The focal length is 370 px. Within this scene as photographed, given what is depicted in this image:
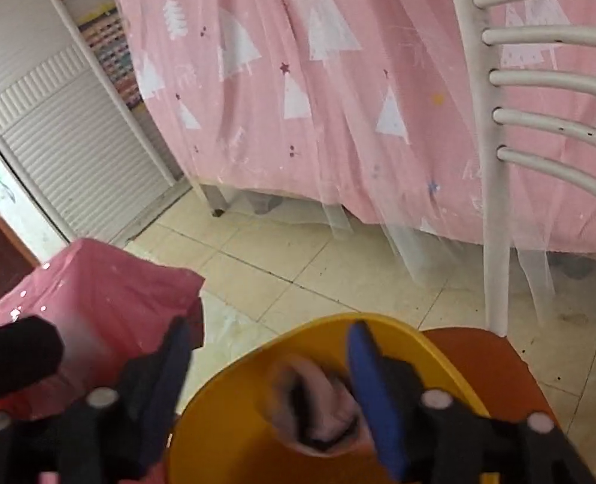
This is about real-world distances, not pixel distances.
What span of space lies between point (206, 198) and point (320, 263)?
80.7 cm

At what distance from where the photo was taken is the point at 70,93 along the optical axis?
5.529ft

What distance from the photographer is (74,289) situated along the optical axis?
0.847 ft

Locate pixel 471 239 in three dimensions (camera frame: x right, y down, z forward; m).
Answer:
(0.420, -0.006, 0.823)

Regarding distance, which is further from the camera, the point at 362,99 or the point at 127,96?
the point at 127,96

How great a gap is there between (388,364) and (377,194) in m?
0.892

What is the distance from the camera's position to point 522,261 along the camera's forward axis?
697 mm

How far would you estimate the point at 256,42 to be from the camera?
0.991m

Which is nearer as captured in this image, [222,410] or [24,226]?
[222,410]

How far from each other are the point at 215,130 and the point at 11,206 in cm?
182.2

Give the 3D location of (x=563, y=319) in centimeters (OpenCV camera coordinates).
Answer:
(69.8, 19.9, 76.4)

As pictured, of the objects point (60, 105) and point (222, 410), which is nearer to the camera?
point (222, 410)

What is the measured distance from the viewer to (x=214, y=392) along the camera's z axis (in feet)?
0.895

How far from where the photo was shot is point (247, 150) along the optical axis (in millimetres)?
1296

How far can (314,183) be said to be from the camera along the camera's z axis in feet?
3.698

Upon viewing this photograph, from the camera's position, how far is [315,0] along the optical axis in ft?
2.560

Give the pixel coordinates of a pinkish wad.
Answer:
(315, 413)

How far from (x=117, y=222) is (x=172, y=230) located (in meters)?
0.405
